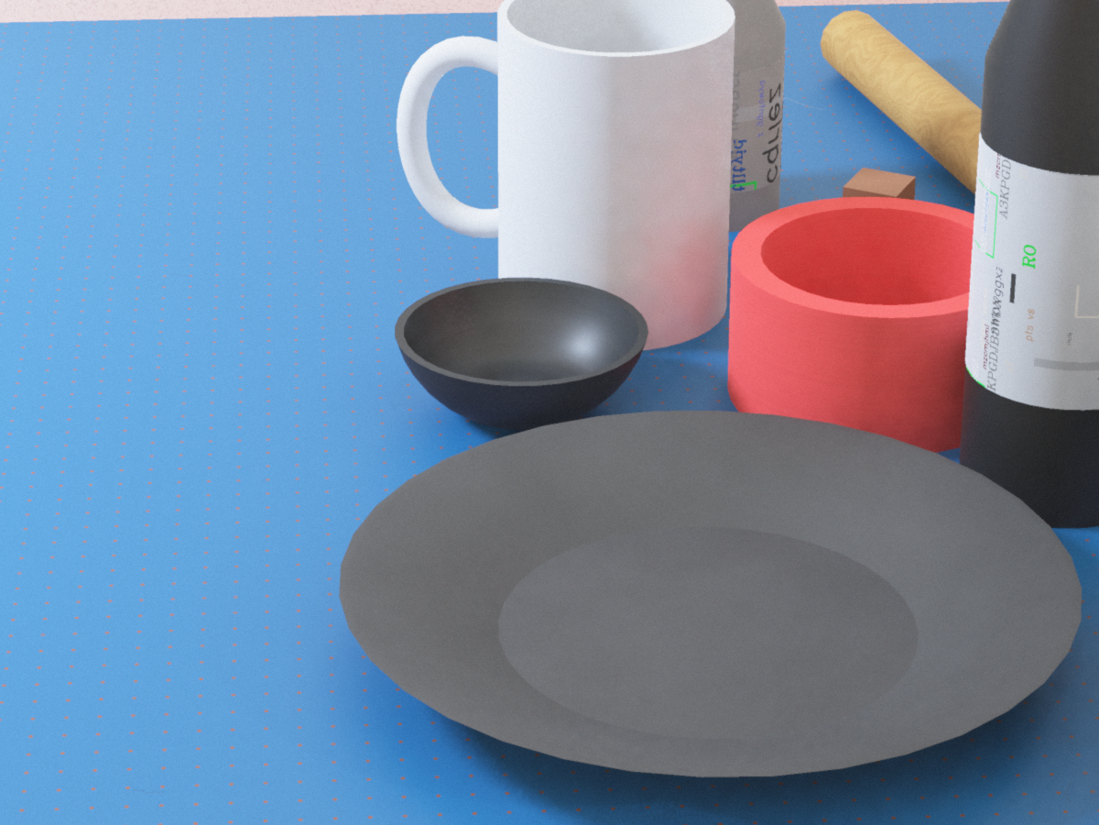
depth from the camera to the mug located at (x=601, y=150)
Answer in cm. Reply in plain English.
The mug located at (x=601, y=150) has a depth from the camera of 112.1 centimeters.
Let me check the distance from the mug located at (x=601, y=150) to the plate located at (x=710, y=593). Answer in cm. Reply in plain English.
distance from the mug located at (x=601, y=150) to the plate located at (x=710, y=593) is roughly 18.5 centimeters
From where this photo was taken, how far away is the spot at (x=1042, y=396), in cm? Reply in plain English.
The spot at (x=1042, y=396) appears at a camera distance of 102.7 centimeters.
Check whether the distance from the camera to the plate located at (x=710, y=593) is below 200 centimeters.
yep
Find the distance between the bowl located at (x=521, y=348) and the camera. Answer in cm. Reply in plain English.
Relative to the camera, the bowl located at (x=521, y=348) sits at a depth of 113.8 centimeters.
